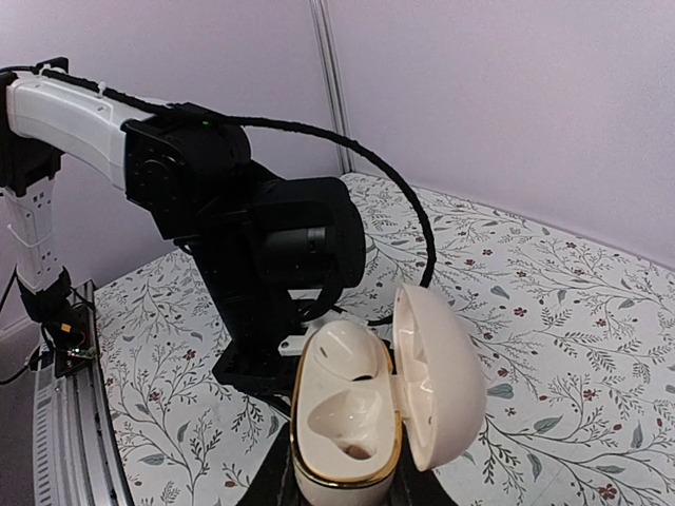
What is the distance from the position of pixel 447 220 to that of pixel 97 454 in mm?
645

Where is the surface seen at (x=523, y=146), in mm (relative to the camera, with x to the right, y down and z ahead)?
(326, -184, 558)

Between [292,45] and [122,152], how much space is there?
74.2cm

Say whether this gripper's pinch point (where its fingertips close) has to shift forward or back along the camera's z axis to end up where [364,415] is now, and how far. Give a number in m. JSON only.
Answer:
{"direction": "back", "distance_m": 0.022}

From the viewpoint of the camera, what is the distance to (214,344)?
1.465 feet

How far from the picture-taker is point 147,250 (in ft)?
2.458

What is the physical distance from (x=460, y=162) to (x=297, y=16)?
1.793 ft

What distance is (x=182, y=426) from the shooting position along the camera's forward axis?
0.334m

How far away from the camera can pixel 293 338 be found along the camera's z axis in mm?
279

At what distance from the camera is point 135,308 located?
552mm

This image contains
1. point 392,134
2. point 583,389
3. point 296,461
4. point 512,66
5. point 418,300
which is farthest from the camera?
point 392,134

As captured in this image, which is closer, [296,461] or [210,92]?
[296,461]

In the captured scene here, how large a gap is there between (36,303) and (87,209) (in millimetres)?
301

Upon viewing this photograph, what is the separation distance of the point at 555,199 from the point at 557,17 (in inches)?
12.23

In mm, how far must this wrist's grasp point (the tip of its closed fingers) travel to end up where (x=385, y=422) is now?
31

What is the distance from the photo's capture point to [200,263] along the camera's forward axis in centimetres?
24.0

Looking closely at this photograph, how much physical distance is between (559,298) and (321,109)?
0.752 m

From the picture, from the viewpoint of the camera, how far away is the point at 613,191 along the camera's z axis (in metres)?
0.451

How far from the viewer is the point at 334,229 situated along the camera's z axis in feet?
0.673

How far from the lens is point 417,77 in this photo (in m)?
0.679

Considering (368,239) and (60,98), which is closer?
(60,98)

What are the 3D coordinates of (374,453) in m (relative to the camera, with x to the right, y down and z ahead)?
(0.007, 0.039, 0.062)

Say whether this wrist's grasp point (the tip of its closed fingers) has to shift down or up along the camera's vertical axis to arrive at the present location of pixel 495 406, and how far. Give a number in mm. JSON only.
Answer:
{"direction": "down", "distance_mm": 97}

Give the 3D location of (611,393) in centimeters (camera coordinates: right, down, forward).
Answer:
(27.3, 14.3, 26.8)

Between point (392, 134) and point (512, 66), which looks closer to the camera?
point (512, 66)

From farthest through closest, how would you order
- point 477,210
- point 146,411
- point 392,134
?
1. point 392,134
2. point 477,210
3. point 146,411

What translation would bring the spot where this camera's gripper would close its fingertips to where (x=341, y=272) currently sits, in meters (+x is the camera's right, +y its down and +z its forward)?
(0.000, -0.039, 0.117)
